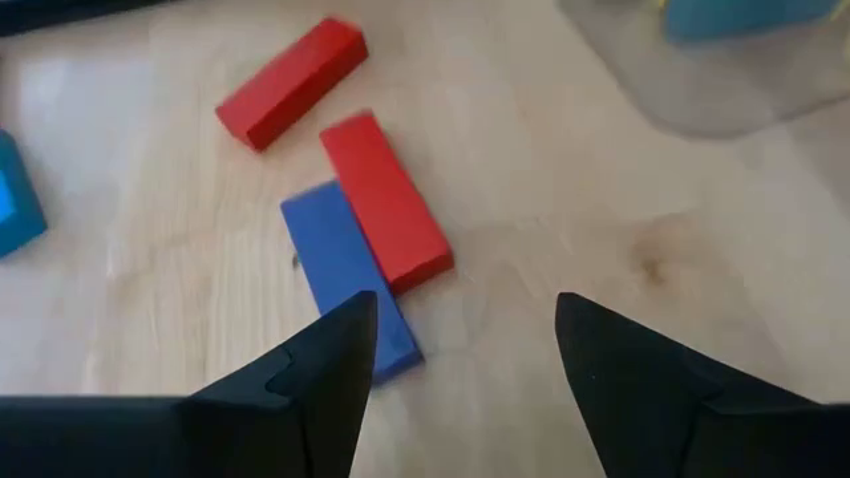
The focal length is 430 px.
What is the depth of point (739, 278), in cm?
14.6
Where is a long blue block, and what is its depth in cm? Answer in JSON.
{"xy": [335, 254], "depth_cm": 15.3}
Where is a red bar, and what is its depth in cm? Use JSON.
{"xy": [279, 94], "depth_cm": 19.1}
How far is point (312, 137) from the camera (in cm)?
19.6
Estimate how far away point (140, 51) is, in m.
0.239
